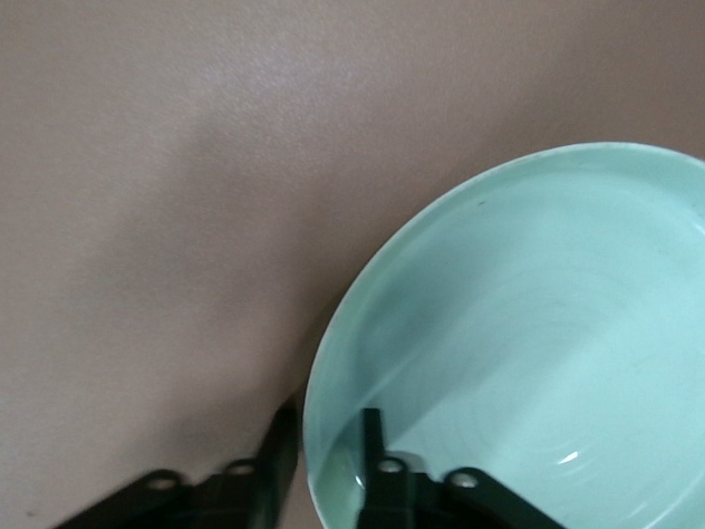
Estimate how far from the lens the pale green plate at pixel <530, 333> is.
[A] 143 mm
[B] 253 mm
A
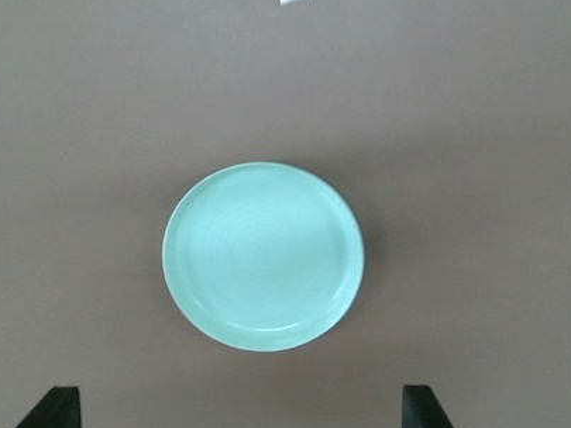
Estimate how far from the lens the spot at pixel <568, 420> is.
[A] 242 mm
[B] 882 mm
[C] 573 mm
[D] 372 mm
C
